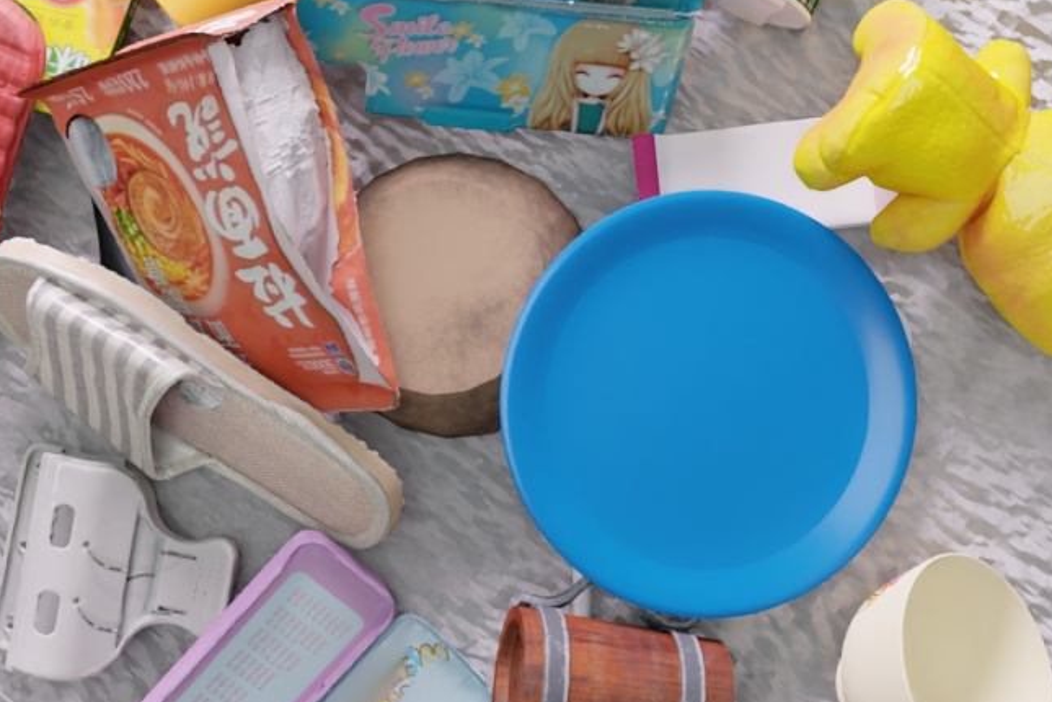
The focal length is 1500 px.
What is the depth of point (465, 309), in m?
0.793
